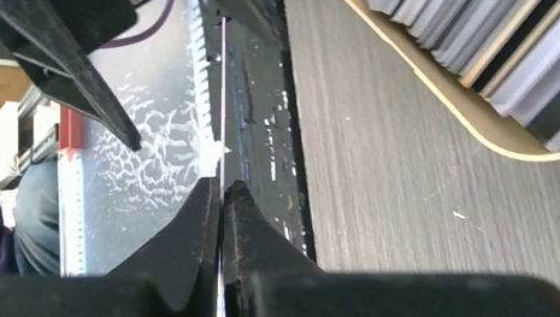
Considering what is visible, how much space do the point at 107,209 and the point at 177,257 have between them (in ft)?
2.037

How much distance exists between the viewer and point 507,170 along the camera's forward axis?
271mm

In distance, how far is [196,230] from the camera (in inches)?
3.97

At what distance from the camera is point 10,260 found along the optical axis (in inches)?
41.39

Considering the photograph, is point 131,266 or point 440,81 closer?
point 131,266

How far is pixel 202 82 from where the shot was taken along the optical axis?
19.38 inches

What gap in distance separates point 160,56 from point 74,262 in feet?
1.255

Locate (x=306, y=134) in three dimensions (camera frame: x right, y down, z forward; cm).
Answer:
(1.9, -1.8, 38.5)

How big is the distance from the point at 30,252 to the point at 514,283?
1052 millimetres

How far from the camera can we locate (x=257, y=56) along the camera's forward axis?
434 millimetres

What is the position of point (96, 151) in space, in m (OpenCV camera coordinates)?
(-0.253, -0.010, 0.701)

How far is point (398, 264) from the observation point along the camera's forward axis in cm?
32.3

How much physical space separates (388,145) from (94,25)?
0.187 m

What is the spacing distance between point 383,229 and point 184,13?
1.030ft

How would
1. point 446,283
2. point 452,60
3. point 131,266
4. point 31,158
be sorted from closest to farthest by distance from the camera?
point 446,283, point 131,266, point 452,60, point 31,158

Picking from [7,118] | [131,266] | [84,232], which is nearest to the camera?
[131,266]

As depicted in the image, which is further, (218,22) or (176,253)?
(218,22)

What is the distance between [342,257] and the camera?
35.7 centimetres

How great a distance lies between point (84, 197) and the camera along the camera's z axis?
73.6 cm

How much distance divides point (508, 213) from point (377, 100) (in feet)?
0.343

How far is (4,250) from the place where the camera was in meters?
1.042

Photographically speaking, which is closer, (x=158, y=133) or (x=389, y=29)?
(x=389, y=29)

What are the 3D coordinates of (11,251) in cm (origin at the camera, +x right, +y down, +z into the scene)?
(-56.0, 19.4, 104.9)
